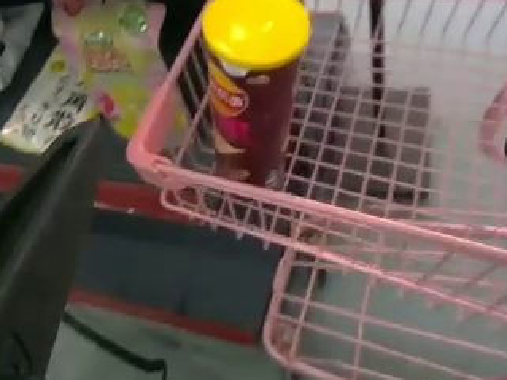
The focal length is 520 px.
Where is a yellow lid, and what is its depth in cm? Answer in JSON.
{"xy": [256, 24], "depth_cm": 32.6}
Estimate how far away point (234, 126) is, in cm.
38.6
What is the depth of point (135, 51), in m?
0.560
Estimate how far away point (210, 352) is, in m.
0.993
